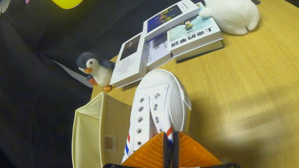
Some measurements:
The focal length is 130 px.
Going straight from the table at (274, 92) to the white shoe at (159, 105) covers 242 millimeters.
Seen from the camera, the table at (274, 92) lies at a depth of 187 millimeters.
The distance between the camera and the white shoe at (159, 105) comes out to 162 millimeters.
